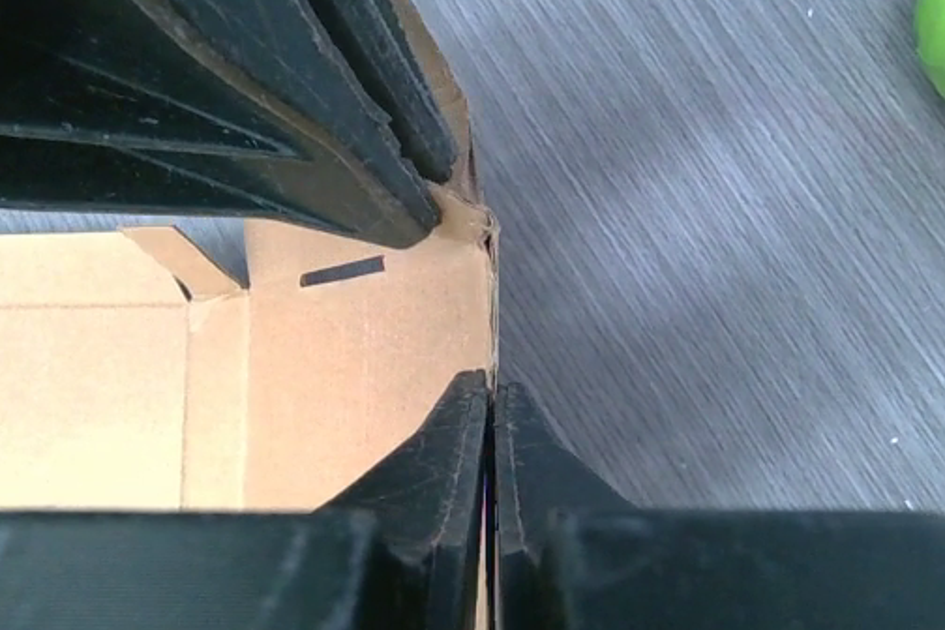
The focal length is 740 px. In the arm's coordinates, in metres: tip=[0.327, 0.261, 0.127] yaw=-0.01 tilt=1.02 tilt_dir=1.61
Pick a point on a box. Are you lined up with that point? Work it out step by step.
Box: at (89, 370)
Where the gripper would land if lowered vertically: (519, 400)
Error right in the picture: about -0.155 m
Error up in the picture: about 0.010 m
Picture right, in the arm's axes = (cos(yaw), sin(yaw)) = (cos(-0.01), sin(-0.01)) = (1.000, -0.010)
Picture up, in the arm's axes = (-sin(yaw), cos(yaw)) = (0.010, 1.000)
Move = error right * picture right + error up * picture up = -0.155 * (1.000, -0.010) + 0.010 * (0.010, 1.000) = (-0.155, 0.012) m
Target = tip + move = (0.327, 0.261) + (-0.155, 0.012) = (0.172, 0.273) m
Length of the move = sqrt((-0.155)^2 + 0.012^2) = 0.155 m
Lined up (within 0.02 m)? 0.155 >= 0.02, so no
